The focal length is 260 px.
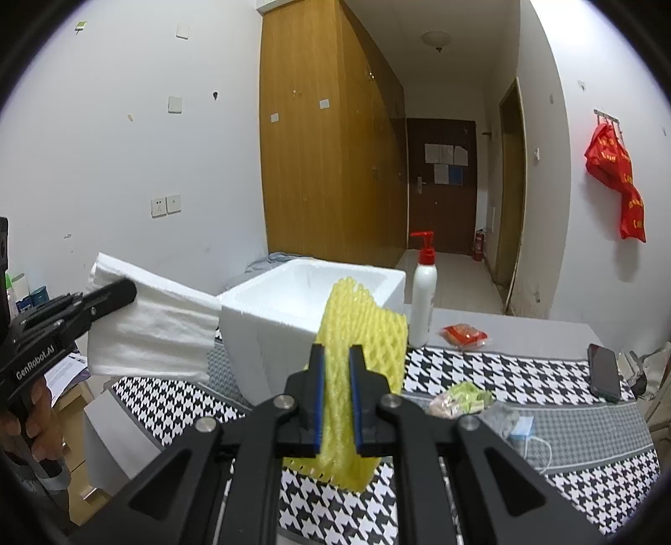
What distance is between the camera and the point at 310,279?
15.32 inches

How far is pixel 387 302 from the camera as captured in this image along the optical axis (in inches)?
10.20

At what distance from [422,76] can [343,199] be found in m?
2.780

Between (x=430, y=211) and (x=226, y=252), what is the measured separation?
312.0cm

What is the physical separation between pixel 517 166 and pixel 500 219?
0.659 m

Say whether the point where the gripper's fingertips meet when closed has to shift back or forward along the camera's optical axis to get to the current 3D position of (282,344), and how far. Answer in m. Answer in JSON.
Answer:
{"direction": "forward", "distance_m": 0.101}

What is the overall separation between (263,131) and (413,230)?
9.452ft

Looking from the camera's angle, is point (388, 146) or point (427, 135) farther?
point (427, 135)

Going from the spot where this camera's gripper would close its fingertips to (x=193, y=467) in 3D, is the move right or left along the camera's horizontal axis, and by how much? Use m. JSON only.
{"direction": "left", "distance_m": 0.036}

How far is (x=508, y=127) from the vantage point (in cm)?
181.2

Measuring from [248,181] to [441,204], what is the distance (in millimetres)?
2962

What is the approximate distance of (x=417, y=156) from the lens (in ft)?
10.954

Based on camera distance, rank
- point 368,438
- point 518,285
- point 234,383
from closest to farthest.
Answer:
point 368,438
point 234,383
point 518,285

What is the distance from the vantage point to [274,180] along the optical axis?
5.156 ft

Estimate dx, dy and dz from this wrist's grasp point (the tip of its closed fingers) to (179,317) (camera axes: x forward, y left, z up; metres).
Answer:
(0.050, 0.128, 0.011)

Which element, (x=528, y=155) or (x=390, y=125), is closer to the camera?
(x=528, y=155)

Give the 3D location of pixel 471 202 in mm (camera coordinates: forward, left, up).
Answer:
(3262, -1983, 1225)

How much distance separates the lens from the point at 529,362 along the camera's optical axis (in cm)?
34.7

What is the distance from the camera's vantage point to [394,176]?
8.749 ft

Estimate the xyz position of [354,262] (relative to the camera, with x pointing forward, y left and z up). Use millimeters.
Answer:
(1752, -126, 157)

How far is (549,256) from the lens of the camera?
111.9 cm

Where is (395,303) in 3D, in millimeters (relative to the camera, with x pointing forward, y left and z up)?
(292, -69, -20)

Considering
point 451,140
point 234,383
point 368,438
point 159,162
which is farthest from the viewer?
point 451,140

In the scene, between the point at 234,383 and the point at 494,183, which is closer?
the point at 234,383

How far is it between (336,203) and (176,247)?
0.929 m

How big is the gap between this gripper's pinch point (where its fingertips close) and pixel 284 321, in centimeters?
10.4

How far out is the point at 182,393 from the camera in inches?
13.13
